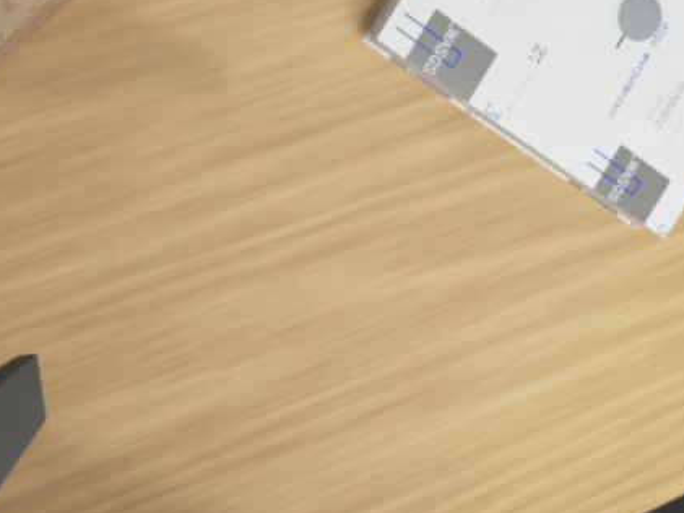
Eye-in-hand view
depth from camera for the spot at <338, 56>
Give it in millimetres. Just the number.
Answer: 352
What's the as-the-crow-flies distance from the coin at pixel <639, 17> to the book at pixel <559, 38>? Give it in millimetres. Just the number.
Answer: 41
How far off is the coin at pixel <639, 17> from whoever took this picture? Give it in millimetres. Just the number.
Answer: 349
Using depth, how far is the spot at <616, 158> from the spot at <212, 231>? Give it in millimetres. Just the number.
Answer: 195
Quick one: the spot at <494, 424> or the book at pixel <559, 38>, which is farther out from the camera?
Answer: spot at <494, 424>
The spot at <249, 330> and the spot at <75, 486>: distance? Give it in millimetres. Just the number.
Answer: 106
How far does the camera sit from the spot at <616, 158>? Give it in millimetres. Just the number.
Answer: 365
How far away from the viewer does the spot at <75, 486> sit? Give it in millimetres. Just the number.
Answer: 373
